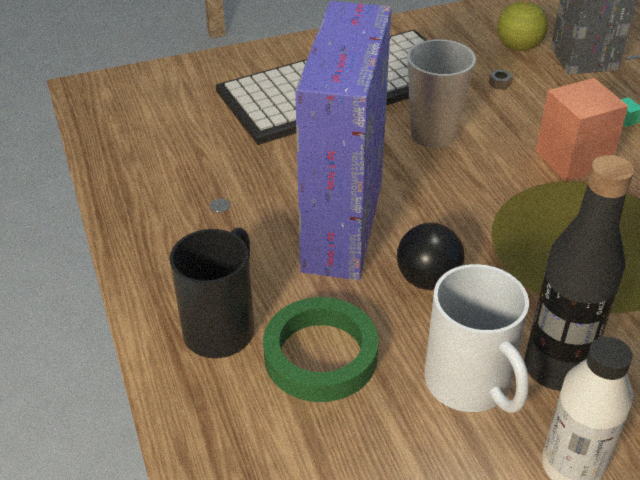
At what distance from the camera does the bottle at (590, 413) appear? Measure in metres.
0.647
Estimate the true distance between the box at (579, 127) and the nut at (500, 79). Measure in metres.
0.208
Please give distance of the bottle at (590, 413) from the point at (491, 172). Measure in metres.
0.423
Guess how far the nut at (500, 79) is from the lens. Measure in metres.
1.135
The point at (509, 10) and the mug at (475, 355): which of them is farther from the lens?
point at (509, 10)
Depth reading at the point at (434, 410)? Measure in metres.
0.773
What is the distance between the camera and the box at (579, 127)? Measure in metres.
0.951
